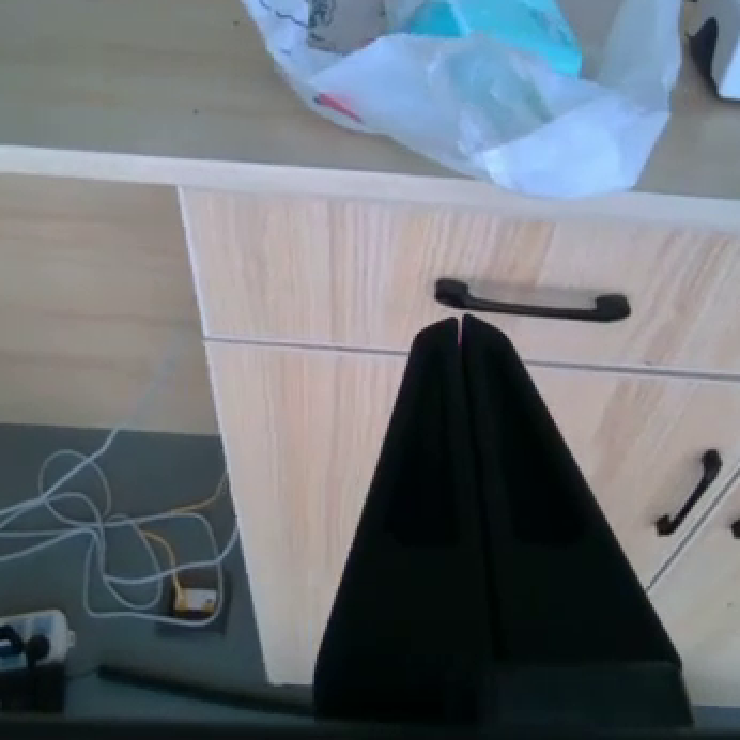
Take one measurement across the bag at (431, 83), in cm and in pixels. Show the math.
Real size ≈ 20.2 cm
Endpoints: (289, 83), (674, 83)
Size in pixels = 674 - 289 = 385 px
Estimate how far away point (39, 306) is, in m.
1.165
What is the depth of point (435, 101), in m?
0.322
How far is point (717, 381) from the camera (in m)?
0.509
